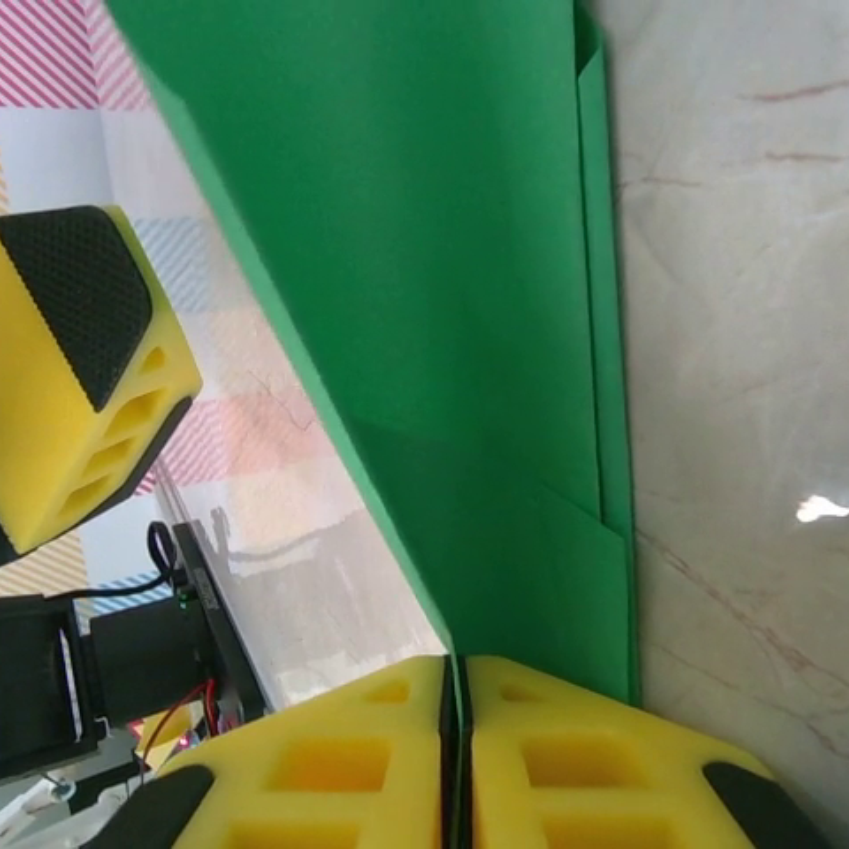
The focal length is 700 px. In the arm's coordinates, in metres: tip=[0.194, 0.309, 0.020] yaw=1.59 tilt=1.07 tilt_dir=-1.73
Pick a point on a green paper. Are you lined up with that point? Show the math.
Green paper: at (397, 158)
Going straight down, the gripper lands at: (531, 661)
Error right in the image: about 0.000 m
Error up in the image: about 0.066 m
Image right, in the arm's axes = (cos(yaw), sin(yaw)) = (cos(1.59), sin(1.59)) = (-0.019, 1.000)
Image up, in the arm's axes = (-sin(yaw), cos(yaw)) = (-1.000, -0.019)
Move = error right * image right + error up * image up = 0.000 * (-0.019, 1.000) + 0.066 * (-1.000, -0.019) = (-0.066, -0.001) m
Goal = tip + move = (0.194, 0.309) + (-0.066, -0.001) = (0.128, 0.308) m
Distance to move = sqrt((-0.066)^2 + (-0.001)^2) = 0.066 m
Lined up (within 0.02 m)? 0.066 >= 0.02, so no
